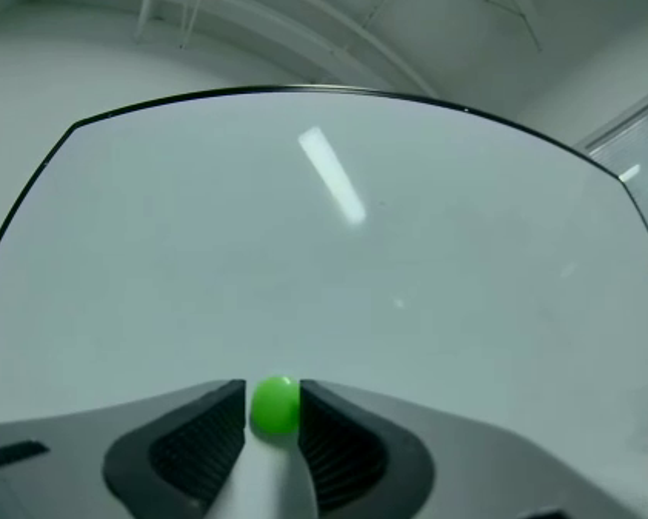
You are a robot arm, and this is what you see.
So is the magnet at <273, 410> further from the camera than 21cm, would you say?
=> No
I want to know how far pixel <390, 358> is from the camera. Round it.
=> 14cm
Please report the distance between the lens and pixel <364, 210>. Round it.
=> 19cm
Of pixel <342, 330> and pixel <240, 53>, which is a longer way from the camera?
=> Pixel <240, 53>
